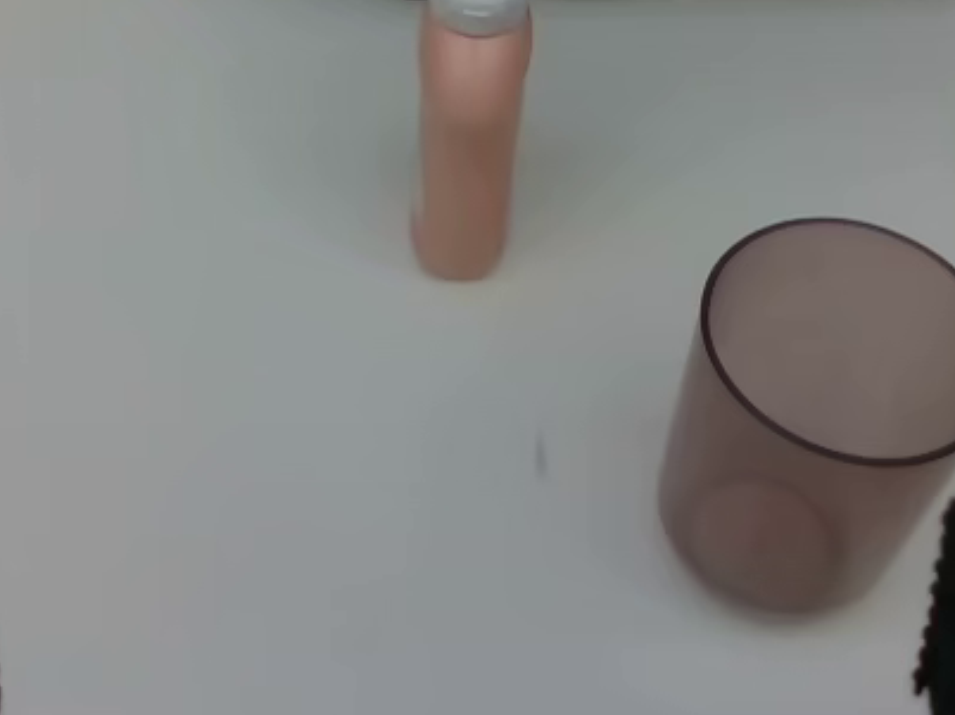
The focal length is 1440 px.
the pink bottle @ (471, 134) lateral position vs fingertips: Right: 1.4cm
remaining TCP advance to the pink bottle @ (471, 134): 29.1cm
